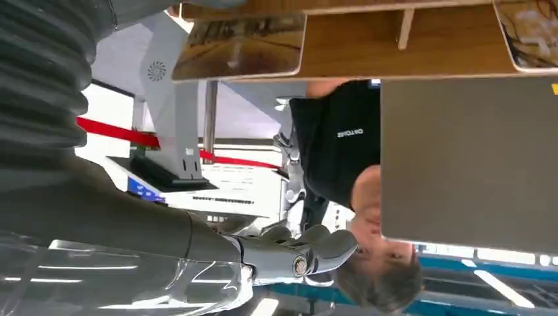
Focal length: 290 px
Q: Give me the range from the camera to the surface at (212, 213). [m] Digits only.
A: 8.14
Q: What is the depth value of the surface at (330, 209), in m? Digits only.
A: 1.97
Q: Could you tell me how far apart the surface at (212, 213) and the surface at (330, 209) really are, in m? Digits only.
A: 6.68
Q: What is the depth value of the surface at (218, 212), in m? Digits only.
A: 8.09
